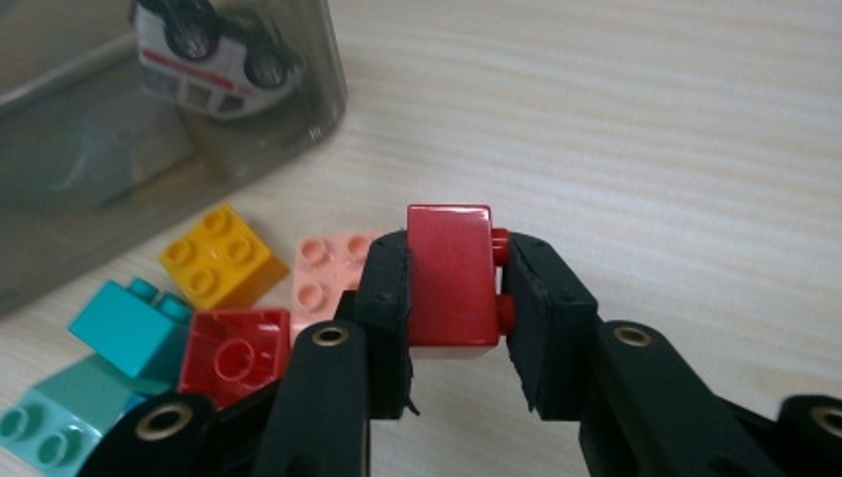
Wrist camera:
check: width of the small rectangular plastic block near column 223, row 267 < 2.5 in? Yep
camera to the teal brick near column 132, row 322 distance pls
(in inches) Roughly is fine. 5 in
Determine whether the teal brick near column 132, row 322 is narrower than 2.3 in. Yep
